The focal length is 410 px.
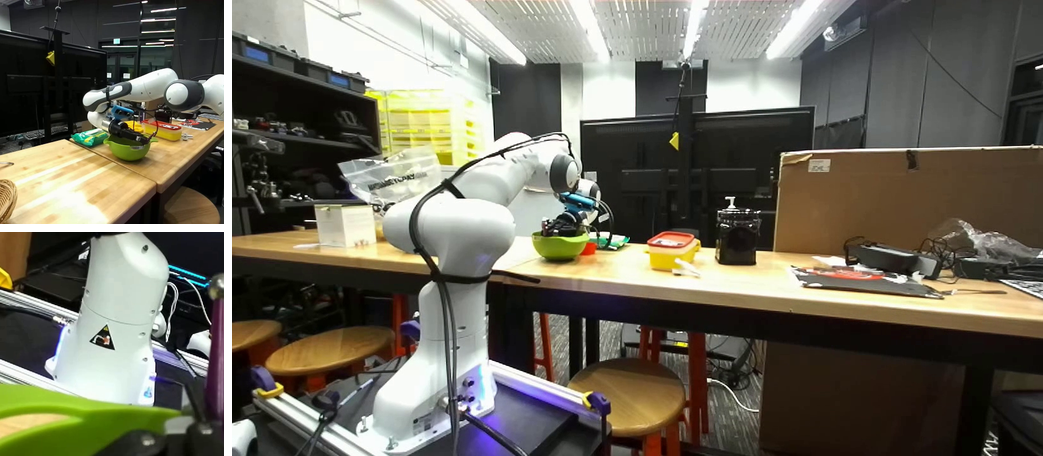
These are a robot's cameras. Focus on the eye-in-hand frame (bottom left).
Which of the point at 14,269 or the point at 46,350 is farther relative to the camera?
the point at 14,269

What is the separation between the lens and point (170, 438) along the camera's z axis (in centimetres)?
12.8

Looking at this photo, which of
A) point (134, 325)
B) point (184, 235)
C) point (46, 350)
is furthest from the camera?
point (184, 235)

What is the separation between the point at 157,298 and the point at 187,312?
477 mm

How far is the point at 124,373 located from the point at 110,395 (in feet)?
0.13

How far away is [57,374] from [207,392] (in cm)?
50.0

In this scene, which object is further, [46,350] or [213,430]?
[46,350]

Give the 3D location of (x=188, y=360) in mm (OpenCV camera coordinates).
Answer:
(148, 31, 780)

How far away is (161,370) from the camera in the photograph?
0.74 m

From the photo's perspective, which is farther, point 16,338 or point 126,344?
point 16,338

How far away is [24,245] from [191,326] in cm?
160.8

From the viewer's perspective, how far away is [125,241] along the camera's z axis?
0.53m

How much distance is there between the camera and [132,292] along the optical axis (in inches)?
21.30

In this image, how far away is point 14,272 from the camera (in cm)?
242.1

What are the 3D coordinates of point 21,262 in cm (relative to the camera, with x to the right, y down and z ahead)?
(-50.2, -45.2, 238.7)

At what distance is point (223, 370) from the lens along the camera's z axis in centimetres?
15.5

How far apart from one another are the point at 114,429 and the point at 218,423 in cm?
6.9

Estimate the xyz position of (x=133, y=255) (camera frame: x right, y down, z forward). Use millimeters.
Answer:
(28, -112, 528)

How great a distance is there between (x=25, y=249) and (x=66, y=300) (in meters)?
1.58

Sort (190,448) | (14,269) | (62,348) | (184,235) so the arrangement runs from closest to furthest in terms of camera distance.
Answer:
1. (190,448)
2. (62,348)
3. (184,235)
4. (14,269)

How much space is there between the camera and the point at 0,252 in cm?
238.7

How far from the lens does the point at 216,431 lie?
0.12 metres

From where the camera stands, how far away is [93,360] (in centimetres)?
58.5
